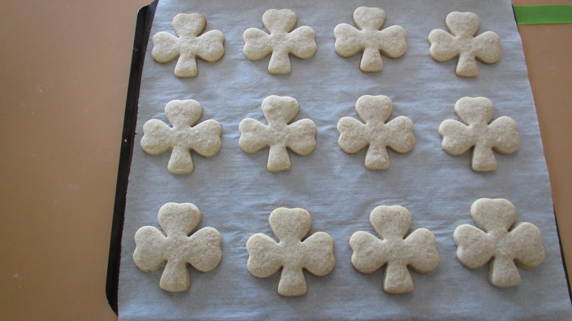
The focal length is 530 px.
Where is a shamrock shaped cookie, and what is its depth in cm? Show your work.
Position in the image: (176, 246)
Edge pixels: (137, 264), (214, 229)
Size in the image = √((214 - 137)² + (264 - 229)²) = 85 px
Physical size ≈ 7.0 cm
Distance = focal length × physical size / size in the image = 530 × 7.0 / 85 = 43.6 cm
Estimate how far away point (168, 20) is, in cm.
51.3
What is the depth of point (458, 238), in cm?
42.8
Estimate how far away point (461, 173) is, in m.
0.45
